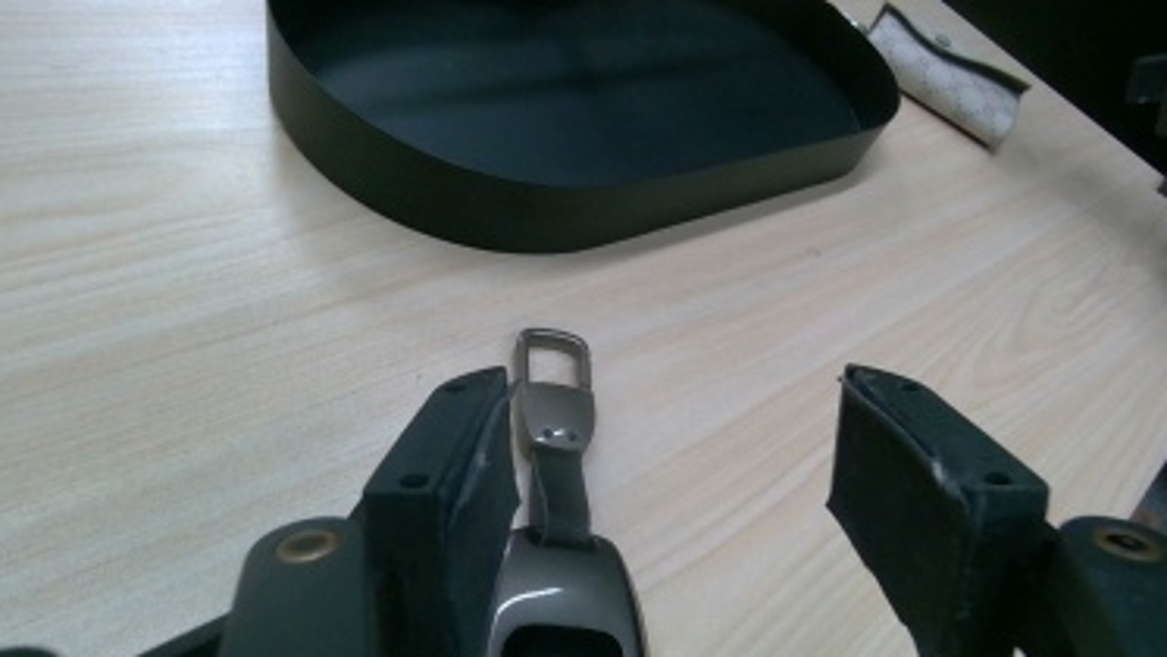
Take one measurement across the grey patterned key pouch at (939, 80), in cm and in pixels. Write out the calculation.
Real size ≈ 3.5 cm
Opposite edges: (926, 104), (954, 55)
Size in the image = sqrt((954 - 926)^2 + (104 - 55)^2) = 56 px
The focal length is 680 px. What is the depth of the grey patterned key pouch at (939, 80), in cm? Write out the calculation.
Depth = focal length * real size / size in the image = 680 * 3.5 / 56 = 42.5 cm
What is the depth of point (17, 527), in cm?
13.1
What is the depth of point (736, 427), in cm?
21.0
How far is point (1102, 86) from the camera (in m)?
0.512
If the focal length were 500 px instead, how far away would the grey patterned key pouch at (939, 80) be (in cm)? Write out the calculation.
Depth = focal length * real size / size in the image = 500 * 3.5 / 56 = 31.2 cm
